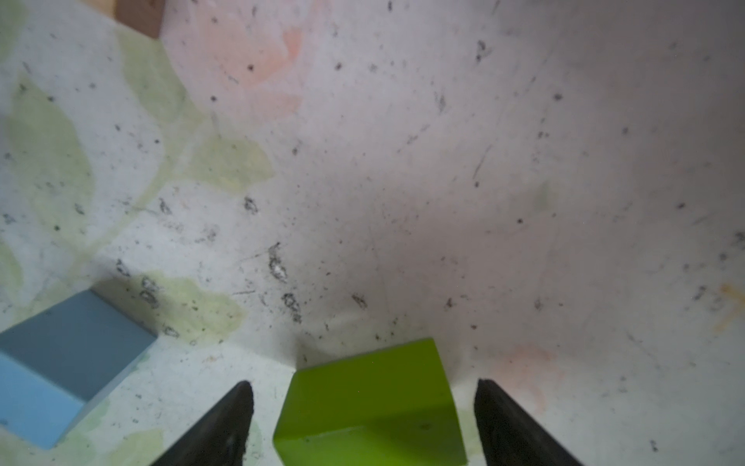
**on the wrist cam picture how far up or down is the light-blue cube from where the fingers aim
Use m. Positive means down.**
-0.021

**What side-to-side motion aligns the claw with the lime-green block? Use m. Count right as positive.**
0.002

